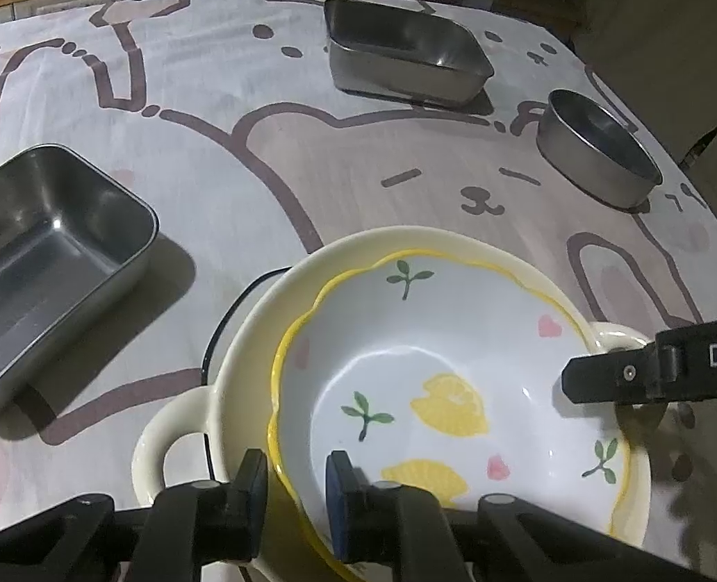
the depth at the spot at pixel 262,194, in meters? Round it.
0.31 meters or so.
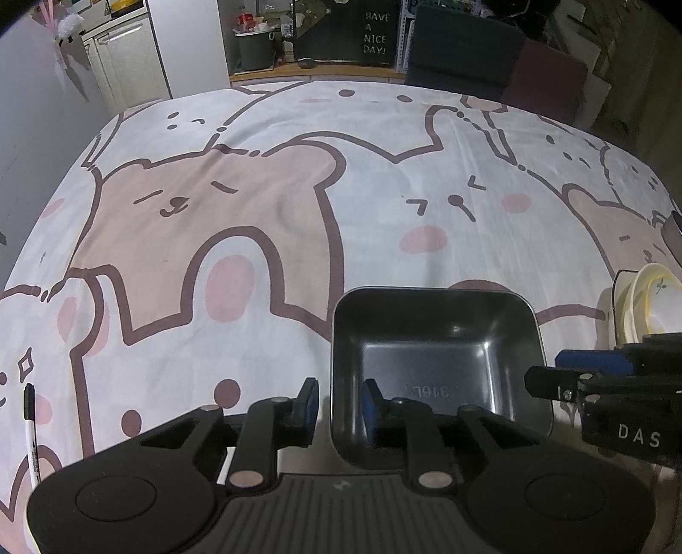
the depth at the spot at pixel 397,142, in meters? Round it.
0.37 meters or so.
